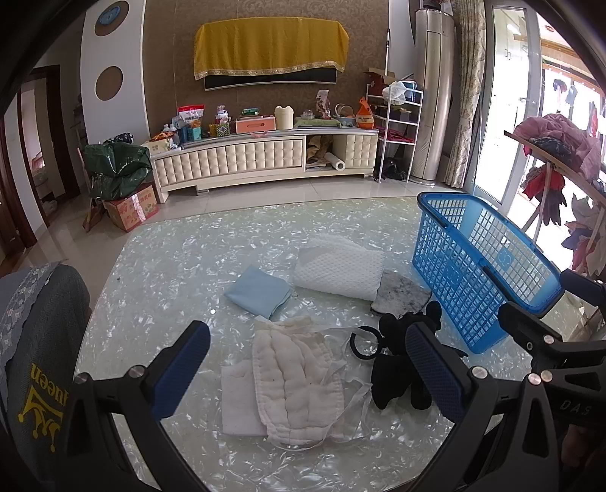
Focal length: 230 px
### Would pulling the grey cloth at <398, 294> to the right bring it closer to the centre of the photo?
no

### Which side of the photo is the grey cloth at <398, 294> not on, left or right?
left

